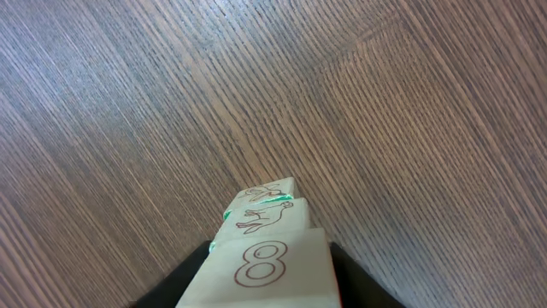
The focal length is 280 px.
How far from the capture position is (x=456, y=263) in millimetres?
135

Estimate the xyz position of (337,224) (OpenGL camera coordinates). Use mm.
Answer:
(33, -36, -138)

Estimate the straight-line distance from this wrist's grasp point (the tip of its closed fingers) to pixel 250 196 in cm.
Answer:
3.0

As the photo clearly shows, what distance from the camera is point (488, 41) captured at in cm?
11.9

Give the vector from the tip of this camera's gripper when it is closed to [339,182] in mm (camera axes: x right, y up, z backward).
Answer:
(34, 20, -40)

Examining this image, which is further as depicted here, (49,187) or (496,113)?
(49,187)

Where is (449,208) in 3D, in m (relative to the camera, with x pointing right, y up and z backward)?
(0.086, -0.026, -0.132)

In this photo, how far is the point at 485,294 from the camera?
0.137 metres

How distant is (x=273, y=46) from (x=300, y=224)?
0.085m

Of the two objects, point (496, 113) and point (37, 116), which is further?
point (37, 116)

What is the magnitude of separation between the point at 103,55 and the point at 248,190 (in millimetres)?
98

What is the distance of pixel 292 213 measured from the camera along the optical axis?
0.290 feet

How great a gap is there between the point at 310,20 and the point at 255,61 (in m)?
0.031

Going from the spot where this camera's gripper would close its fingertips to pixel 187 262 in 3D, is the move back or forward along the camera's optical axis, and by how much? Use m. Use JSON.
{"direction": "back", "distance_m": 0.019}

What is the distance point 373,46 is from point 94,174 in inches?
6.05

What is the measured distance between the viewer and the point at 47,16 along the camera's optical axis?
13.6cm

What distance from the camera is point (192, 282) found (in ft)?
0.197

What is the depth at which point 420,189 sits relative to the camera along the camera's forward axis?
0.132 metres

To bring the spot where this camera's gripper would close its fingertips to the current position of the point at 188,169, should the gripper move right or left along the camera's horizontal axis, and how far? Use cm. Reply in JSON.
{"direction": "left", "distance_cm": 4.2}

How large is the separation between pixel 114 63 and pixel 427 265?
18.5cm

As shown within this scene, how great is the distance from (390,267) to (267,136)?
0.090 m

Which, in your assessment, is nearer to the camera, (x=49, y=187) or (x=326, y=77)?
(x=326, y=77)

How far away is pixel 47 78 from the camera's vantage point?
0.461 ft

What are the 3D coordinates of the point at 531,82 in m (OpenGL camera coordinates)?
(0.114, 0.031, -0.120)

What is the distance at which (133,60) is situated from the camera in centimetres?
13.5
